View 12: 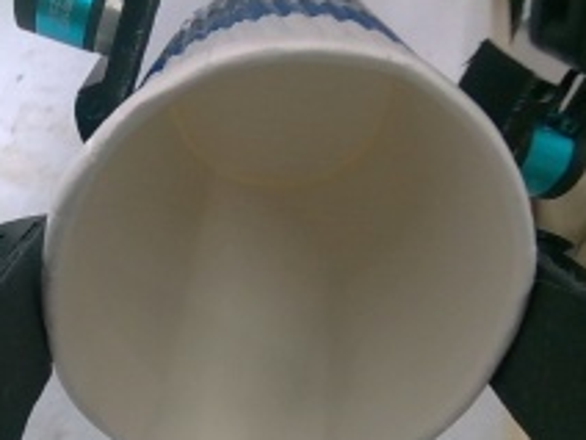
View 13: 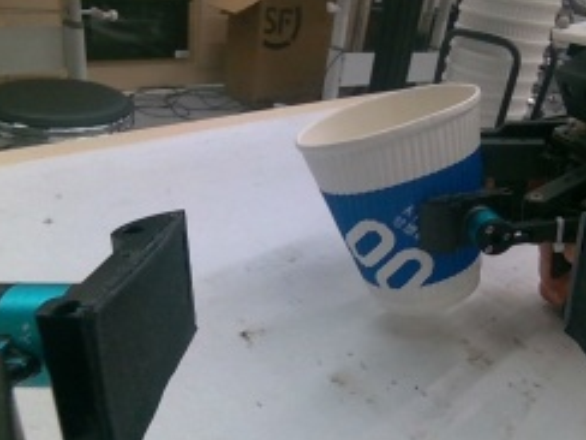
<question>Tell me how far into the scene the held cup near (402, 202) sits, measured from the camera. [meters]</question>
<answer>0.221</answer>
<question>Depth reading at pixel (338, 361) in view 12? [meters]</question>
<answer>0.109</answer>
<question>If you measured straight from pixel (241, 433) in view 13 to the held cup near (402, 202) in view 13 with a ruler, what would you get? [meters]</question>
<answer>0.114</answer>
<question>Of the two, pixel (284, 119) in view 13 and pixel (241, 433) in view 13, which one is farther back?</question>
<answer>pixel (284, 119) in view 13</answer>
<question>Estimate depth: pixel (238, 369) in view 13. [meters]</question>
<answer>0.234</answer>
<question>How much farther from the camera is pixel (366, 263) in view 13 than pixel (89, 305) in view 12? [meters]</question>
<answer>0.152</answer>
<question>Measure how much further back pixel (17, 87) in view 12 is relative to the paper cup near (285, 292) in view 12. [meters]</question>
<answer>0.108</answer>
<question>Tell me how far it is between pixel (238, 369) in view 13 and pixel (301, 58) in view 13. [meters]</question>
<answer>2.646</answer>
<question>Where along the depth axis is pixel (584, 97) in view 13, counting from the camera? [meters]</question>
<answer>0.236</answer>
